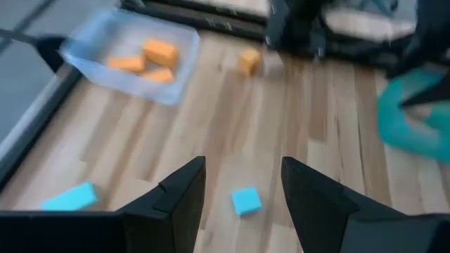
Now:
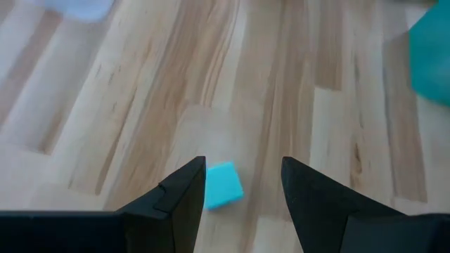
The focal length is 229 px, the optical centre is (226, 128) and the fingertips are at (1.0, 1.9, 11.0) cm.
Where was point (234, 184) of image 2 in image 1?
[255, 200]
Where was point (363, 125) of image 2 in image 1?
[343, 166]
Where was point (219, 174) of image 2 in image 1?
[245, 194]
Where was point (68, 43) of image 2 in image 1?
[158, 119]
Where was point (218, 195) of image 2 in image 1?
[243, 206]
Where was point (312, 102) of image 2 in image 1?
[307, 151]
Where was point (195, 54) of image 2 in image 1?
[230, 122]
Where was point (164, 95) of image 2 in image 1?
[212, 148]
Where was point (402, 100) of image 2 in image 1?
[373, 148]
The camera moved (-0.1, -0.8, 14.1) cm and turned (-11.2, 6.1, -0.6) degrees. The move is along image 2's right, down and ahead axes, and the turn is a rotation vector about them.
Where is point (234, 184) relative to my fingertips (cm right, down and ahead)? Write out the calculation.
Match in image 1: (255, 200)
Lens distortion: small
Corrected for the turn = (255, 200) rotated by (11.2, -6.1, 0.6) degrees = (229, 153)
Parallax in y = 153 − 184 = -31 px
Pixels from centre = 153 − 128 = 25 px
Depth = (focal length × move down − pixels from centre × move ahead) ÷ parallax = (229 × (-0.8) − 25 × 14.1) ÷ (-31) = (-183.2 − 352.5) ÷ (-31) = -535.7 ÷ (-31) = 17.3 cm
Right of the camera = (x − centre x) × depth ÷ focal length = (234 − 226) × 17.3 ÷ 229 = 0.6 cm
Down from the camera = (y − centre y) × depth ÷ focal length = (184 − 128) × 17.3 ÷ 229 = 4.2 cm
From the fingertips = (right, down, depth) − fingertips = (0.6, 4.2, 17.3) − (1.0, 1.9, 11.0) = (-0.4, 2.3, 6.3) cm
Would the fingertips close on that exact spot? no
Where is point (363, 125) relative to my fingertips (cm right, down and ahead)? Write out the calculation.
Match in image 1: (343, 166)
Lens distortion: small
Corrected for the turn = (343, 166) rotated by (11.2, -6.1, 0.6) degrees = (312, 121)
Parallax in x = 312 − 363 = -51 px
Pixels from centre = 312 − 226 = 86 px
Depth = (focal length × move right − pixels from centre × move ahead) ÷ parallax = (229 × (-0.1) − 86 × 14.1) ÷ (-51) = (-22.9 − 1212.6) ÷ (-51) = -1235.5 ÷ (-51) = 24.2 cm
Right of the camera ≈ 14.7 cm
Down from the camera ≈ -0.3 cm
From the fingertips = (right, down, depth) − fingertips = (14.7, -0.3, 24.2) − (1.0, 1.9, 11.0) = (13.7, -2.2, 13.2) cm
Would the fingertips close on that exact spot? no
